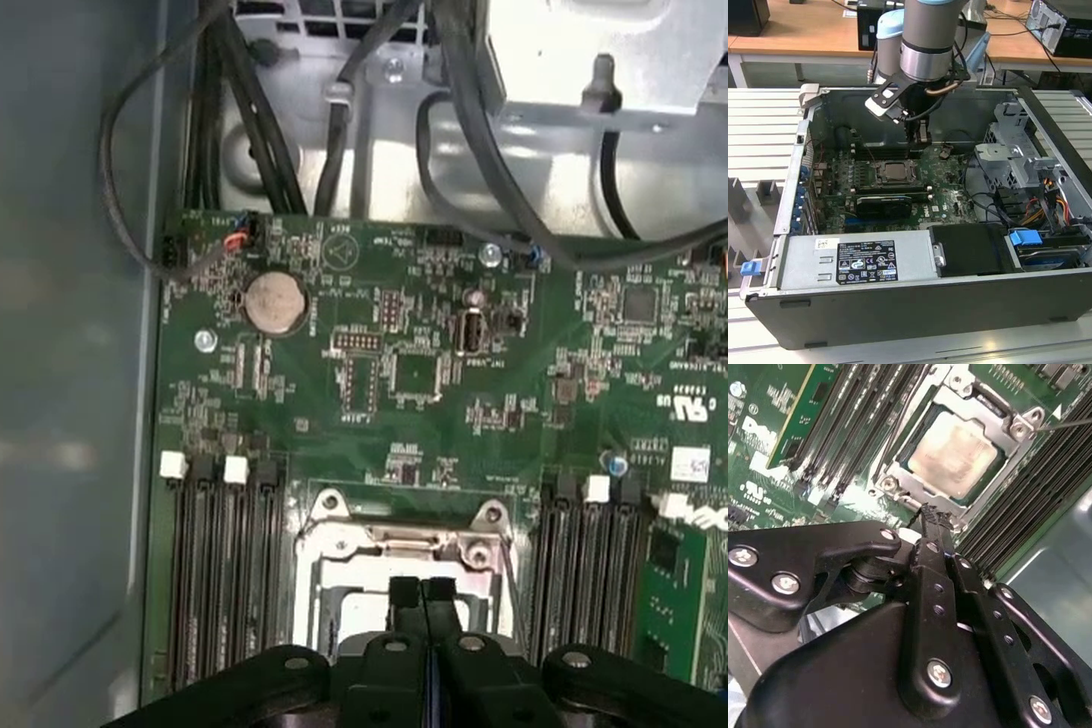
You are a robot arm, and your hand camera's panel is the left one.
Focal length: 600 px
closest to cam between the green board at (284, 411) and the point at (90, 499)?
The point at (90, 499).

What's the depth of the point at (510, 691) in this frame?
93 millimeters.

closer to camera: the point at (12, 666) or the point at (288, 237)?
The point at (12, 666).

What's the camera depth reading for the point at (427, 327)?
204 millimeters.

